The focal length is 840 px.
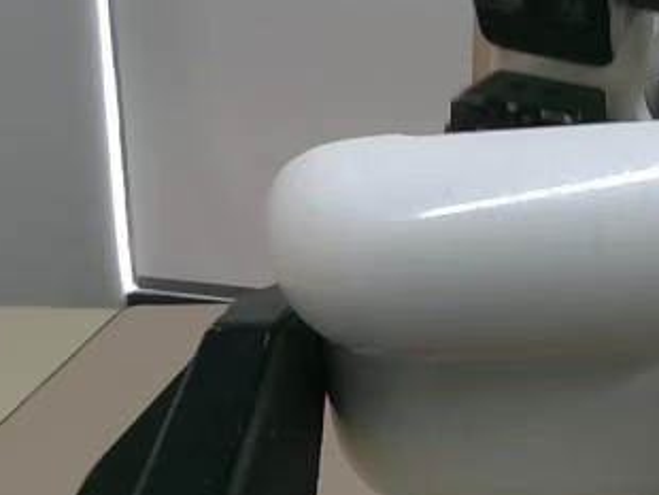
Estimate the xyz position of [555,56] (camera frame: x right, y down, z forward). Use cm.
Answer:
(6.2, -5.3, 22.5)

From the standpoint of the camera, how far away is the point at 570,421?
0.289 ft

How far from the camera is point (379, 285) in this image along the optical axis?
3.04 inches

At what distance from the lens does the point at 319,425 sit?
0.094 metres

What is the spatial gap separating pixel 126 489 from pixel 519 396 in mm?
42

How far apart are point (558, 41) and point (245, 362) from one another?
0.172 meters

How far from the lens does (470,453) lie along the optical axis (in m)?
0.092

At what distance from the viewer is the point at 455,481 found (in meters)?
0.094

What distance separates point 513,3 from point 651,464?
0.158 m

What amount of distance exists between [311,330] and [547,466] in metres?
0.030

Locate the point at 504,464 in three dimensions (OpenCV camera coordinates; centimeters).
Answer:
(2.0, 2.4, 9.2)

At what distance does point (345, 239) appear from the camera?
7.8 centimetres

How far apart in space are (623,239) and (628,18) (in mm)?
160

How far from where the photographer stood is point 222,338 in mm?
83

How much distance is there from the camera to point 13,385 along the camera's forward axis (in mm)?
588

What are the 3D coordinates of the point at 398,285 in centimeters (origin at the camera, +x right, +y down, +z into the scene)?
(0.6, 0.4, 7.7)

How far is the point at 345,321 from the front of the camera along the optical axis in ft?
0.262
